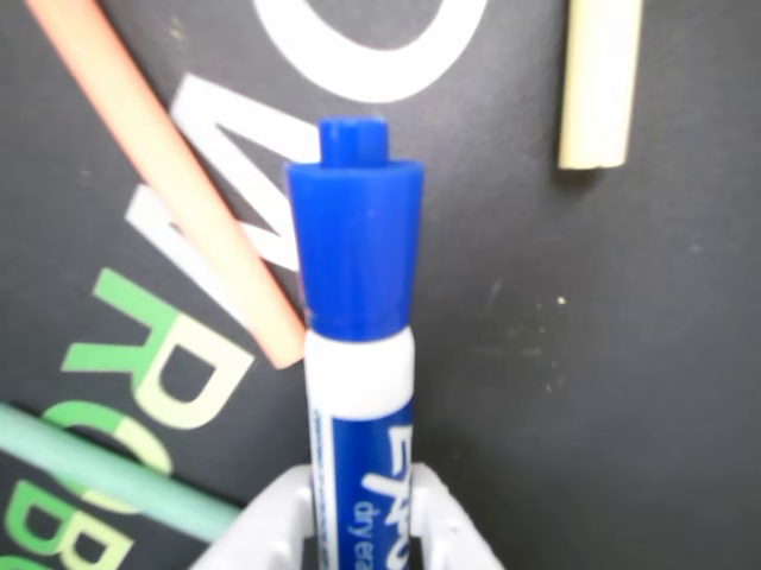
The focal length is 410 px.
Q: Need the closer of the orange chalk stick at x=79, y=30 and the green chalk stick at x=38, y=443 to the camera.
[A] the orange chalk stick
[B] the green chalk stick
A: [A] the orange chalk stick
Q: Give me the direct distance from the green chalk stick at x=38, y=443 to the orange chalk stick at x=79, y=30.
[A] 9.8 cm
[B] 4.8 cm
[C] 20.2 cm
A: [A] 9.8 cm
